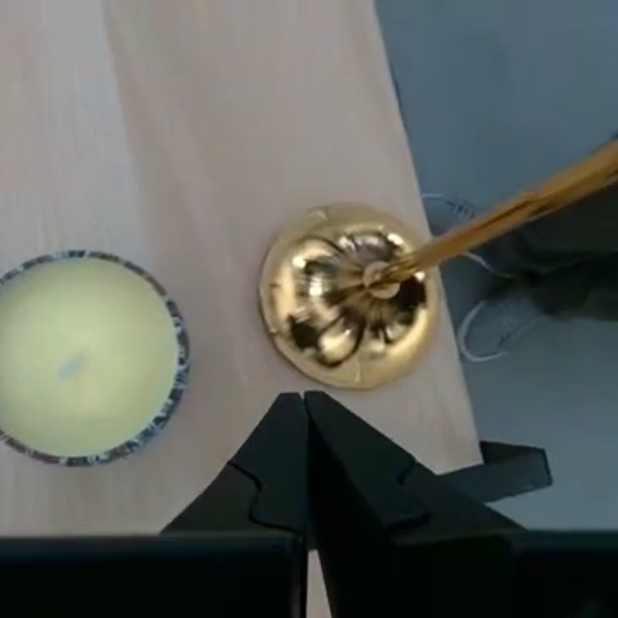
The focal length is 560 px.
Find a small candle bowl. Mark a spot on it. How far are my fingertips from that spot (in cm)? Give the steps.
Where the fingertips would meet: at (295, 411), depth ≈ 11.0 cm
Small candle bowl: at (78, 349), depth ≈ 15.2 cm
Forward = object depth − fingertip depth = 15.2 − 11.0 = 4.2 cm
Right of the fingertips ≈ -5.6 cm
Down from the fingertips ≈ -0.9 cm
Straight-line distance = √(forward² + right² + down²) = √(4.2² + (-5.6)² + (-0.9)²) = 7.1 cm
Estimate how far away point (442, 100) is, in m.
1.25
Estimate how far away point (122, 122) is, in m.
0.20
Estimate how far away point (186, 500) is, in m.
0.18
